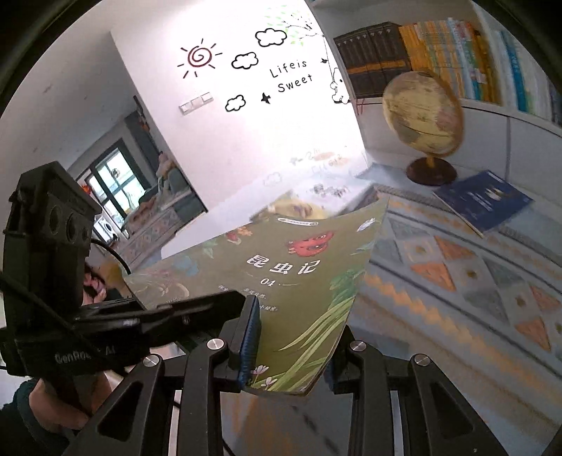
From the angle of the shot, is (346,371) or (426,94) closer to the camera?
(346,371)

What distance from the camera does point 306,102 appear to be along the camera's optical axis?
1623 millimetres

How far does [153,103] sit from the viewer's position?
1029 millimetres

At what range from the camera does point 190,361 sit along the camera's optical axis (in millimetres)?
67

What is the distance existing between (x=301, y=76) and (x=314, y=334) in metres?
2.098

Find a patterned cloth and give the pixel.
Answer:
(474, 281)

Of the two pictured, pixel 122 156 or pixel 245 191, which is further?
pixel 122 156

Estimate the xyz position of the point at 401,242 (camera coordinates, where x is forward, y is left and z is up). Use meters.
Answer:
(0.327, -0.198, 0.010)

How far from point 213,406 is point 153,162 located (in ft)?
16.292

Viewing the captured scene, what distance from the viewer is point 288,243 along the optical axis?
0.196m

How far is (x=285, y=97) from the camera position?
1.508m

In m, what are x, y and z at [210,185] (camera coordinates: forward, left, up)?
(1.511, 0.548, 0.474)

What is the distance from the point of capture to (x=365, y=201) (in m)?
0.400

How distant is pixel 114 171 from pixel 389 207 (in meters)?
5.054

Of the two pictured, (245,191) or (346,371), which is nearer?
(346,371)

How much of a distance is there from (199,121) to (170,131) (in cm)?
21.8

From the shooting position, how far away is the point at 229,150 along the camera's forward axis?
1469mm

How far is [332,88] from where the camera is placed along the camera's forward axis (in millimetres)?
1680
